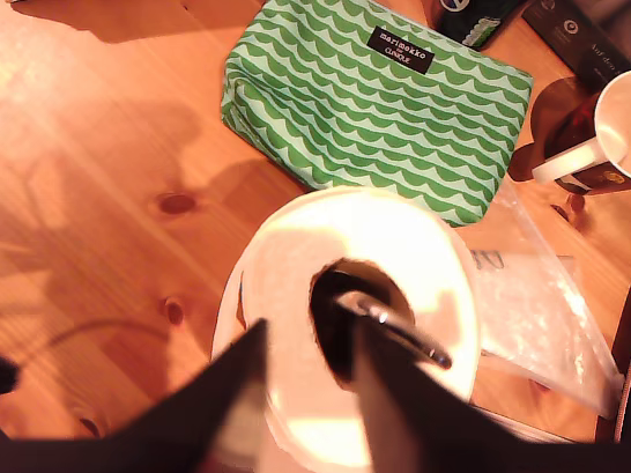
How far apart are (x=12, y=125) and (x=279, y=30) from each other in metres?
0.22

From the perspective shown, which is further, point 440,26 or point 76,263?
point 440,26

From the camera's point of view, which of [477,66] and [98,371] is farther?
[477,66]

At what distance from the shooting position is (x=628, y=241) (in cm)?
43.9

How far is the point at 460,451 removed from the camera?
0.07m

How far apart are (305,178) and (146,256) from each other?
0.14 metres

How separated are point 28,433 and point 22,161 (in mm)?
200

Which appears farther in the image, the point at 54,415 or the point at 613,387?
the point at 613,387

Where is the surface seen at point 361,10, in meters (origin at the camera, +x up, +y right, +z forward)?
(0.179, 0.036, 0.414)

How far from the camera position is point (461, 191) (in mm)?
372

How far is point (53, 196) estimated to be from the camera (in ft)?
1.30

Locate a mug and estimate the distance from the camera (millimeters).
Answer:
(620,130), 431 millimeters

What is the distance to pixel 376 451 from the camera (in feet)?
0.36

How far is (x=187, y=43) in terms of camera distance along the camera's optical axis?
42.0 cm

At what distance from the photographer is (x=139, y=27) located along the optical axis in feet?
1.37

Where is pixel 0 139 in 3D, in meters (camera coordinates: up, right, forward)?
(0.074, -0.241, 0.395)

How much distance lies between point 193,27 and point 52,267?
21.9 cm

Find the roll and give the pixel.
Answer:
(272, 293)

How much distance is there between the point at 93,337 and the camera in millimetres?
387
